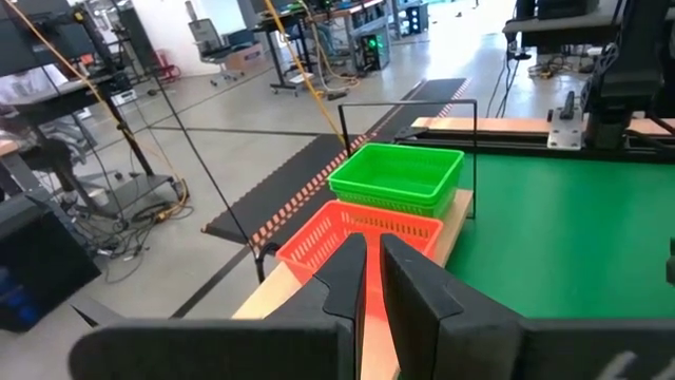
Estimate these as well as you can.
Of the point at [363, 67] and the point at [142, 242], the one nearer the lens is the point at [142, 242].
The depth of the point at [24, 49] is 2.1 m.
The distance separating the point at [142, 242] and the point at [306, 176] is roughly 1.3 m.
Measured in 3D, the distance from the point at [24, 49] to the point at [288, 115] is 2.5 m.
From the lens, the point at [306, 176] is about 2.8 m away.
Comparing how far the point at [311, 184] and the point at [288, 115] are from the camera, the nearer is the point at [311, 184].
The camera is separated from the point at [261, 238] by 2.2 m.
